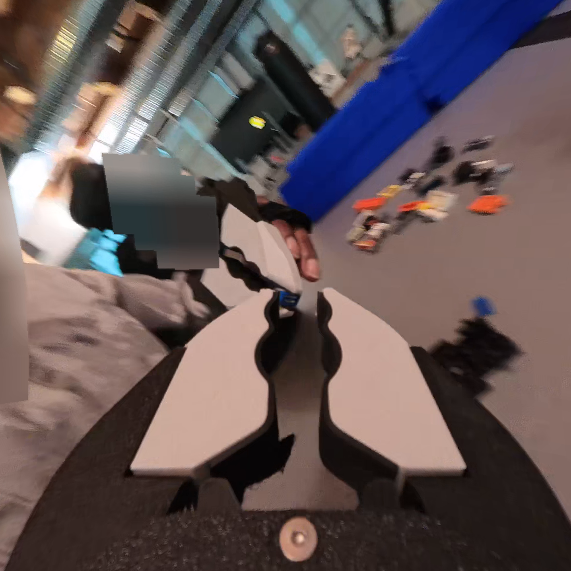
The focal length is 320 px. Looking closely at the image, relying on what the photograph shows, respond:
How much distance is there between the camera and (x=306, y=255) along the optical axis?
23.0cm

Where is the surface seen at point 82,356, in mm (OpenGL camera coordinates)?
(-211, -78, -337)

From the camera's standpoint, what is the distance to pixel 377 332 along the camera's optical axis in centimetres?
9.9

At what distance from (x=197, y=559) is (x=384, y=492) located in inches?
1.29

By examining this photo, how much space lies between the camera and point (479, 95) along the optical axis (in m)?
0.467

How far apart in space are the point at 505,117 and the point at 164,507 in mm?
470

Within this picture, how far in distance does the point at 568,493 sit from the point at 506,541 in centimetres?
10.9

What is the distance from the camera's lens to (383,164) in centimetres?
58.8

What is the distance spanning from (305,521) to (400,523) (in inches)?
0.60

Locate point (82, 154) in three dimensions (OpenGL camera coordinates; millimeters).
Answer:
(-2908, 1827, -4934)

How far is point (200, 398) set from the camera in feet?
0.252

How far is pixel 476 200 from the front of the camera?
29.7cm

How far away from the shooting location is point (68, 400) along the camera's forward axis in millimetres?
296

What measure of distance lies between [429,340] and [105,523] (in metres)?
0.217

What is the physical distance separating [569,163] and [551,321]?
0.490 feet

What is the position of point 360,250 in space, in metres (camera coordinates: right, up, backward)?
(0.098, 0.042, -0.416)

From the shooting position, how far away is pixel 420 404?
7.3cm

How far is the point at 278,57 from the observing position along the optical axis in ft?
2.875
